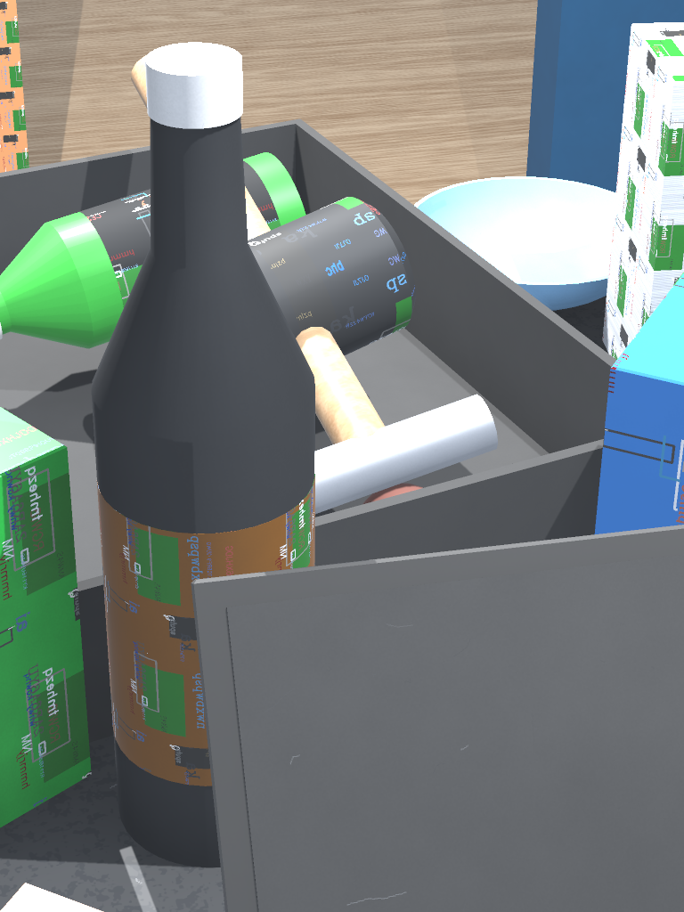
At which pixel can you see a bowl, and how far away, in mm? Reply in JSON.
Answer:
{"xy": [533, 232], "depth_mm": 1180}

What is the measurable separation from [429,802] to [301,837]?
0.040m

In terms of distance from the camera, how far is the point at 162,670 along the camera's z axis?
677 millimetres

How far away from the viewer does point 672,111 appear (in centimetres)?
92.2

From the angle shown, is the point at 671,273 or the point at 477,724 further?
the point at 671,273

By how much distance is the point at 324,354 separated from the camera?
35.13 inches

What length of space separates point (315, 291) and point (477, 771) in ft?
1.199

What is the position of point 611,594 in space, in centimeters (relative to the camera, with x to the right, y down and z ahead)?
(8.3, 4.3, 59.5)

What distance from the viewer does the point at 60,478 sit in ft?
2.263

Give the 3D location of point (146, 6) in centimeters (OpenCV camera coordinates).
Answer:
(-43.0, -98.8, 425.3)

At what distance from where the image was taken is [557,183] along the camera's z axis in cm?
118.3

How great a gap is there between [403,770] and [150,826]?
173mm

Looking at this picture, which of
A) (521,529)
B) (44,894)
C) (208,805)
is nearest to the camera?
(44,894)

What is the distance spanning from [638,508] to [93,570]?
275 millimetres

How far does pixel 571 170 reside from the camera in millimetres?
2716

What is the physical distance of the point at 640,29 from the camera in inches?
38.49

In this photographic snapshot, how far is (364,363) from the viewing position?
3.448 ft

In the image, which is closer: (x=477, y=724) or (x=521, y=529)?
(x=477, y=724)
